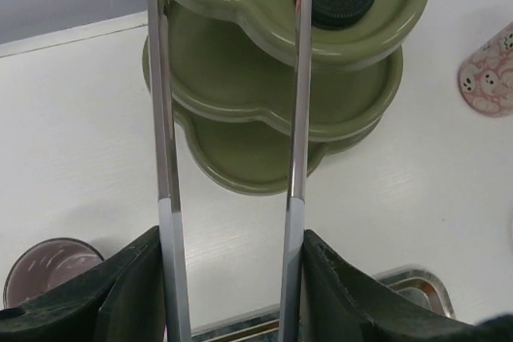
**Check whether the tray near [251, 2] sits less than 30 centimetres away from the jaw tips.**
Yes

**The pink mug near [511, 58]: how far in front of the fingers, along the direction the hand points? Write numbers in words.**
Twenty-nine centimetres

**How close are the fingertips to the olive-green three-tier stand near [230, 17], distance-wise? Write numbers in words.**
Fifteen centimetres

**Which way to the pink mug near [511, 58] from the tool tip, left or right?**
Right

